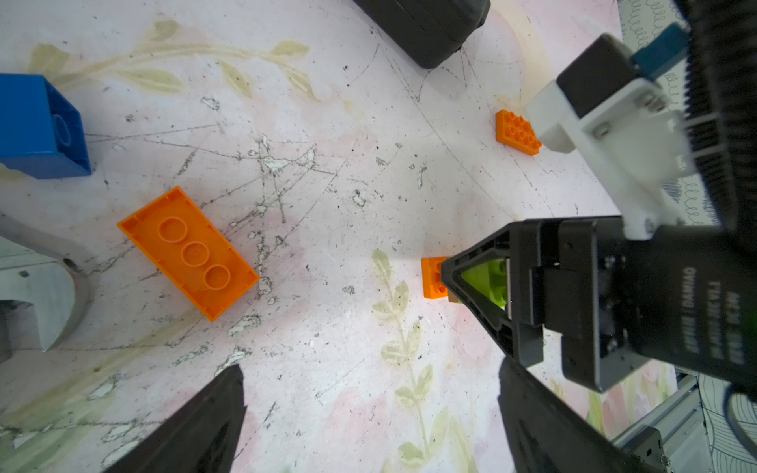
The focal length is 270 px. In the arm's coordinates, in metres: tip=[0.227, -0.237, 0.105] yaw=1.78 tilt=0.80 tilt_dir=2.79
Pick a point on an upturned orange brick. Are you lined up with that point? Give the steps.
Upturned orange brick: pixel (188, 253)
Where the gripper would land if lowered straight down: (306, 336)
Offset right in the picture ≈ -0.069 m
Offset up in the picture ≈ 0.047 m
Picture right, in the arm's axes = (cos(yaw), sin(yaw)) = (cos(1.78), sin(1.78)) = (-0.208, 0.978)
Picture up, in the arm's axes = (-sin(yaw), cos(yaw)) = (-0.978, -0.208)
Move = offset right × picture right + offset up × picture up = -0.069 × (-0.208, 0.978) + 0.047 × (-0.978, -0.208) = (-0.032, -0.077) m
Target = tip + move = (0.227, -0.237) + (-0.032, -0.077) = (0.195, -0.314) m
Distance to move = √((-0.032)² + (-0.077)²) = 0.083 m
Lined up (within 0.02 m)? 0.083 ≥ 0.02, so no
